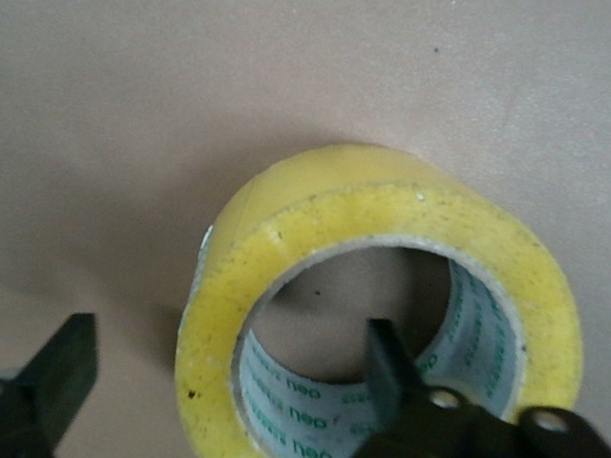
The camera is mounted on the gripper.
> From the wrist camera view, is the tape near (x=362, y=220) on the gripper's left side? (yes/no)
no
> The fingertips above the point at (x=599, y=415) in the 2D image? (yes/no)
yes
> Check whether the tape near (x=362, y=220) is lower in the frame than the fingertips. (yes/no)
no
